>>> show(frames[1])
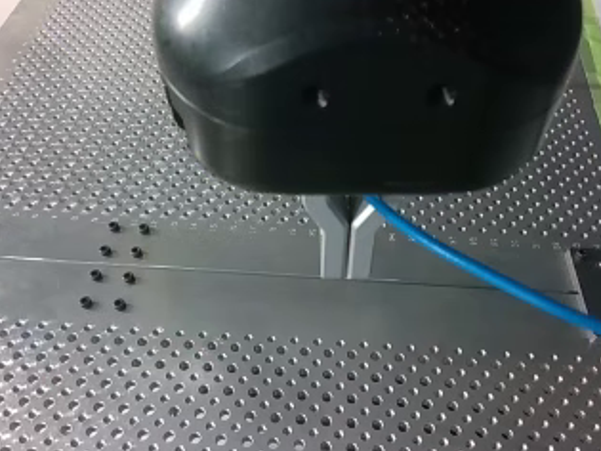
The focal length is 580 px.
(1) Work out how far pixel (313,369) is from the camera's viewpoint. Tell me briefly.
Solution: I'd say 19 in.
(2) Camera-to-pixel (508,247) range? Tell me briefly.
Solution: 22 in from the camera.
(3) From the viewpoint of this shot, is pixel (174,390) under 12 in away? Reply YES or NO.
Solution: NO
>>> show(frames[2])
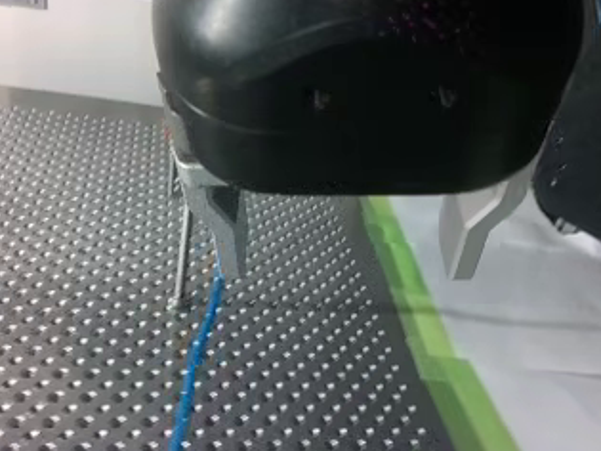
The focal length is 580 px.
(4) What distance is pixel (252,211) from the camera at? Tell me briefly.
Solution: I'd say 24 in.
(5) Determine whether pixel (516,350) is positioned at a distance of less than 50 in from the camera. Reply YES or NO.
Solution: YES
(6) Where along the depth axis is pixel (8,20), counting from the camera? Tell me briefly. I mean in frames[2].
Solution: Close to 44 in.
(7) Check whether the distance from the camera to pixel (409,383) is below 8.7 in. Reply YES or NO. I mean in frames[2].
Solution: NO
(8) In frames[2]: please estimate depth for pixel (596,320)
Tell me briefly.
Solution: Estimated at 24 in.
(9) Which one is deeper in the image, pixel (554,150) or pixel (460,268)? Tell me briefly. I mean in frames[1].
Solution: It's pixel (554,150).
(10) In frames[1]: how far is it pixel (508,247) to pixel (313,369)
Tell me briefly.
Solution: 9 in or so.
